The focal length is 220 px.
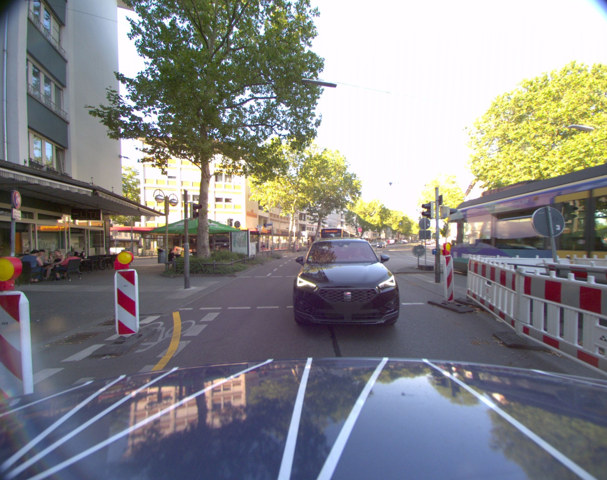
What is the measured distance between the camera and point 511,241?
7.05 meters

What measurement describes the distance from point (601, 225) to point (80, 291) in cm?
1489

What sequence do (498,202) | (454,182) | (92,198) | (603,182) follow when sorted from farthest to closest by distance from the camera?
(454,182) → (92,198) → (498,202) → (603,182)

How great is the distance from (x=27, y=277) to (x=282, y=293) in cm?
921

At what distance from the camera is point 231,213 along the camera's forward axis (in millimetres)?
32175

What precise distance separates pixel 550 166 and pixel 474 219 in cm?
2548

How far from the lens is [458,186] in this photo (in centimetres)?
5384

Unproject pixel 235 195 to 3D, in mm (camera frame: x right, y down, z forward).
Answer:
(-9573, -6316, 32356)

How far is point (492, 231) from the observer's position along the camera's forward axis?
25.6ft

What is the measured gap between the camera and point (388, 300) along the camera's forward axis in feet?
11.0

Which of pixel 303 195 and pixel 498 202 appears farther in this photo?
pixel 303 195

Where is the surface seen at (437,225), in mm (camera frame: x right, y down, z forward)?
(4639, -491, 7584)

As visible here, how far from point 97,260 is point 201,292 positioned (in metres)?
9.12

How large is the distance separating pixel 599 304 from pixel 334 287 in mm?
2814

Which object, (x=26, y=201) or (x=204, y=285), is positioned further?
(x=26, y=201)

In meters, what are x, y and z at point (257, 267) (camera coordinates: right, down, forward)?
(-2.82, 1.74, 13.90)

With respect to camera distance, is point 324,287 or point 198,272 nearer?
point 324,287

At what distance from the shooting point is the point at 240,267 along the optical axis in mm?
11662

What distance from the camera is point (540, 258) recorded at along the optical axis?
612cm

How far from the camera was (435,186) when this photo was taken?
54.8m

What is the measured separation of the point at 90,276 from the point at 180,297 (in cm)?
792

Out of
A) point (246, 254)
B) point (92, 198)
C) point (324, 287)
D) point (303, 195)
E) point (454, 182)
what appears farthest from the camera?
point (454, 182)

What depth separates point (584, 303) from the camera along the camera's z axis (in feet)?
7.13
